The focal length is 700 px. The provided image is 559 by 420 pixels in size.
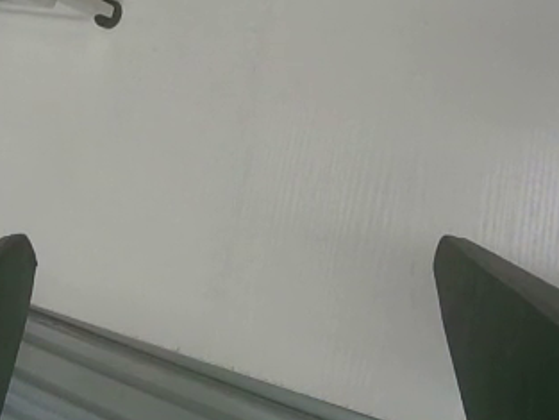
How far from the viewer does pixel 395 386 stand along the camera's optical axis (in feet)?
1.341

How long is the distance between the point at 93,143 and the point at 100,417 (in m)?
0.202

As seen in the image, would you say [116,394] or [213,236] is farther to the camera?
[116,394]

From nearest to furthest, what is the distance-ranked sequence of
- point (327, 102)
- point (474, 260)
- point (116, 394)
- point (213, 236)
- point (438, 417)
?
1. point (474, 260)
2. point (438, 417)
3. point (327, 102)
4. point (213, 236)
5. point (116, 394)

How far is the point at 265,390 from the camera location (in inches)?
17.62

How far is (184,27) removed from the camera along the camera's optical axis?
49.0 cm

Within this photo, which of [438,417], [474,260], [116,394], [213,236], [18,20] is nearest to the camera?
[474,260]

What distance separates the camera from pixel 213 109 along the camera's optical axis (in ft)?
1.560

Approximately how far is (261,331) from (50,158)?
23.0 centimetres

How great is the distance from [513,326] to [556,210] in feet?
0.927

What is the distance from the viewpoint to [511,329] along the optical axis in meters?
0.112

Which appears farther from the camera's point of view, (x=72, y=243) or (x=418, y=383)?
(x=72, y=243)

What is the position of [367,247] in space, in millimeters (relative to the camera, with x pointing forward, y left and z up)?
(420, -51, -22)

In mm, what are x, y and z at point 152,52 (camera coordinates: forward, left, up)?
(503, 94, 116)

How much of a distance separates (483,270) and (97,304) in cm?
43.3

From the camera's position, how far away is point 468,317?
5.22 inches

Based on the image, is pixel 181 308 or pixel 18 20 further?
pixel 18 20

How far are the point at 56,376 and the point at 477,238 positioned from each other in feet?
1.086

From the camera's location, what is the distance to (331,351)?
0.428 m

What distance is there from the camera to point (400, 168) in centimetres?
41.2

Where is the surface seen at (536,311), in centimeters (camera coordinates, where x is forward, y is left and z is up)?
(10.3, -3.7, -1.4)

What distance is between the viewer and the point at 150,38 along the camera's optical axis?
0.504 meters

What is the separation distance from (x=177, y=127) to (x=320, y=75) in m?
0.114
